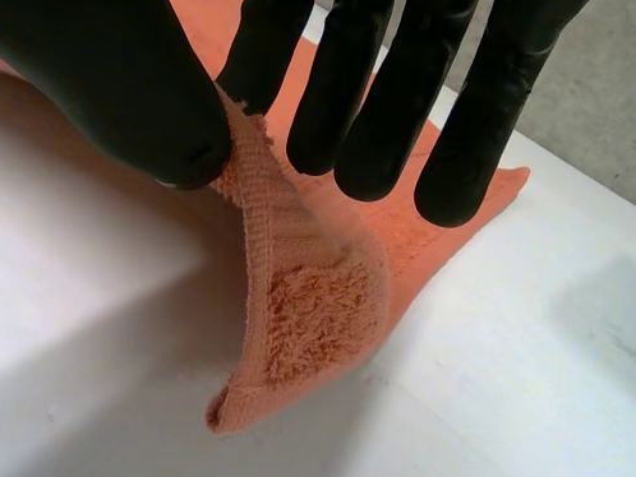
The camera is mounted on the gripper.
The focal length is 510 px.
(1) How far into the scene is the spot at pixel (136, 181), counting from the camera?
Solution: Around 21.9 centimetres
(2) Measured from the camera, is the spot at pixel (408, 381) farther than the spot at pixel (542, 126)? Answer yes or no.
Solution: No
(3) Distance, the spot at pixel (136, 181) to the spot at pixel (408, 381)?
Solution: Around 14.3 centimetres
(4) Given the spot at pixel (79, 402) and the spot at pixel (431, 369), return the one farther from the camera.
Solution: The spot at pixel (431, 369)
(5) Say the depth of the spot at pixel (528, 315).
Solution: Around 28.5 centimetres
